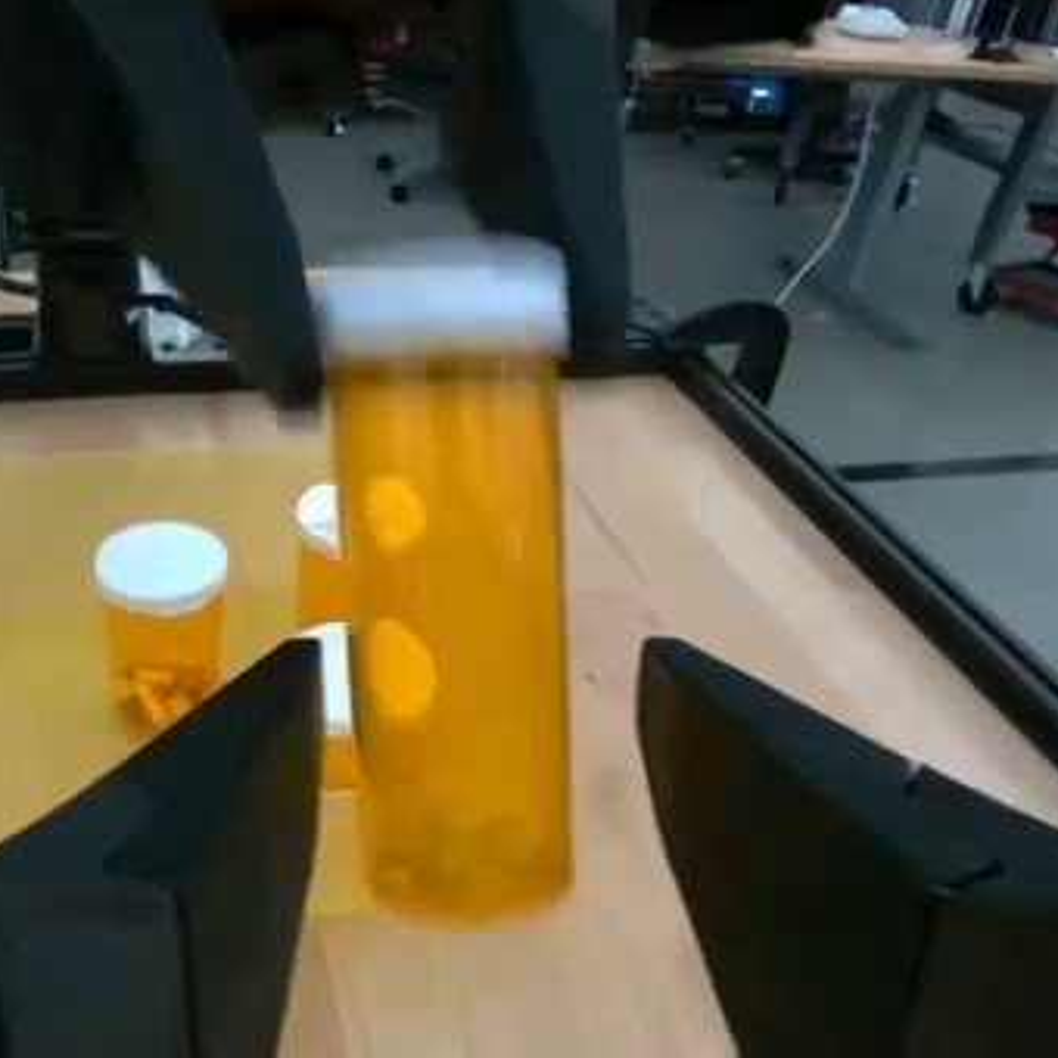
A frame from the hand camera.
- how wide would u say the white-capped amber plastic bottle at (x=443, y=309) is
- roughly 20 mm
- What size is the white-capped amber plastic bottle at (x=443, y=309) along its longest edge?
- roughly 65 mm
